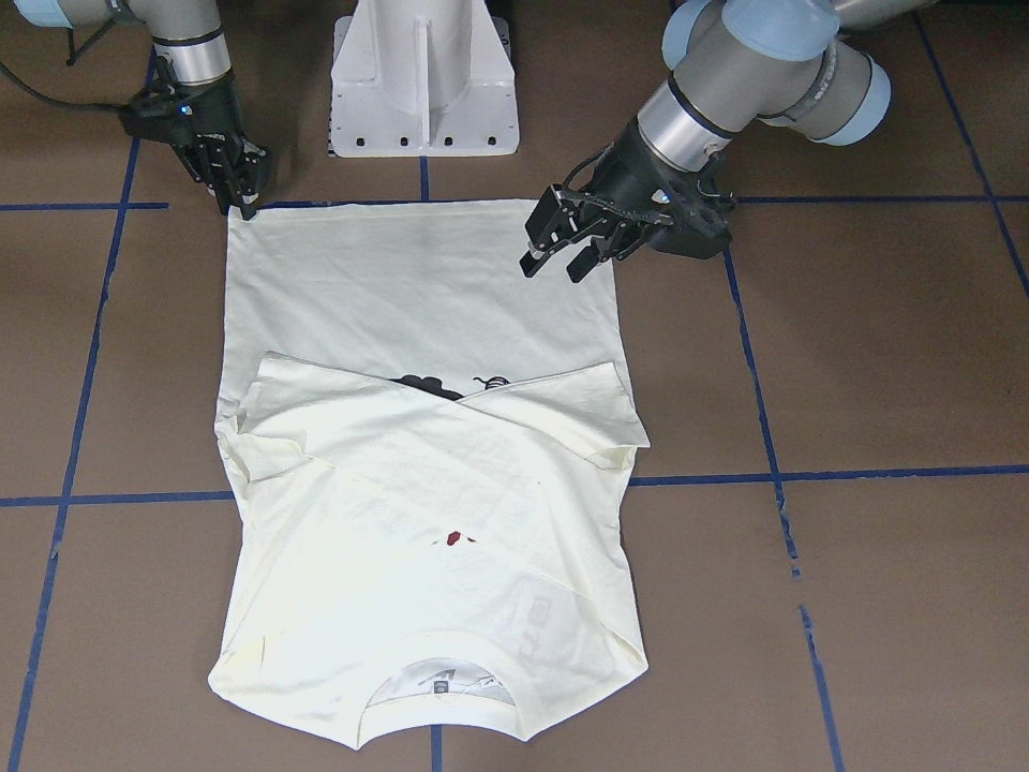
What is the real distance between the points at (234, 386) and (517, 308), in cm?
35.6
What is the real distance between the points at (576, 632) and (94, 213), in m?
0.797
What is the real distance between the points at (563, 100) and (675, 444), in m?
0.544
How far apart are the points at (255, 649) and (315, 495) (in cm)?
16.6
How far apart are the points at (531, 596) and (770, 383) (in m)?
0.401
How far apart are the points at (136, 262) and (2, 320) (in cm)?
16.7
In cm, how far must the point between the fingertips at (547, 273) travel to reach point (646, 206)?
14.4
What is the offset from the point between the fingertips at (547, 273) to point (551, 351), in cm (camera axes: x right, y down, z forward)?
1.9, 7.2, 14.8
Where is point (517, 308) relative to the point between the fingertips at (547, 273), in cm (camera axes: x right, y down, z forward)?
-2.3, 1.7, 16.7
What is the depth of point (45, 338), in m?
0.889
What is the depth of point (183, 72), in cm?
79.9
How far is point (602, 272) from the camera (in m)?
0.964
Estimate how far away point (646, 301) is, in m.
0.954
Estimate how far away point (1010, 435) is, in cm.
89.3
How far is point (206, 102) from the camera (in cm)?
82.2
